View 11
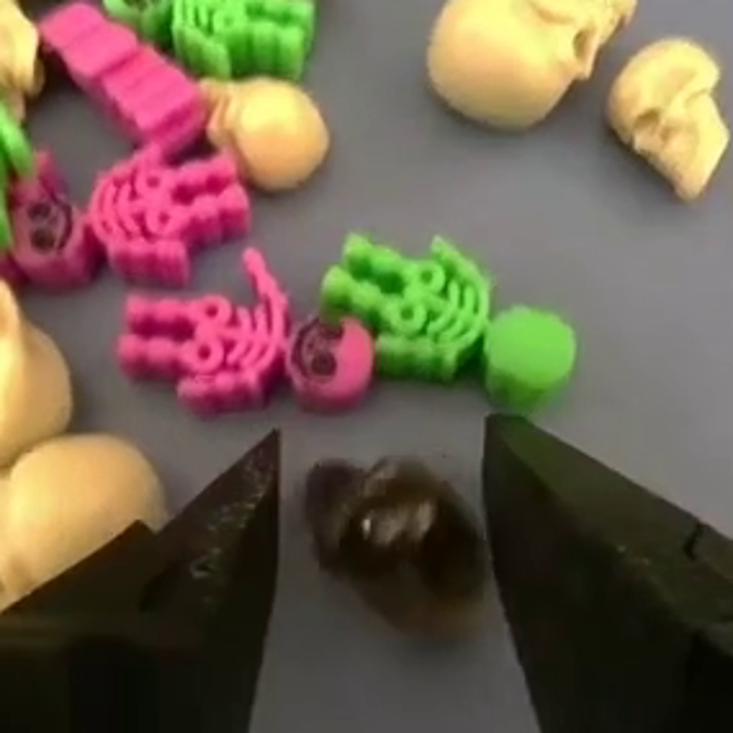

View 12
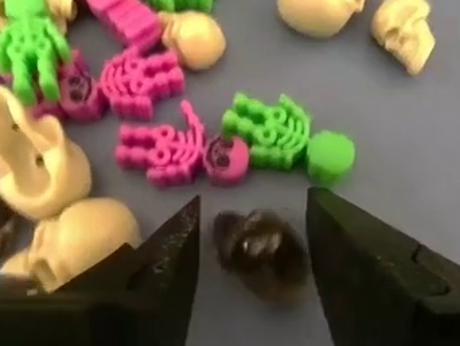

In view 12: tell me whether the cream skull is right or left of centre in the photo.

right

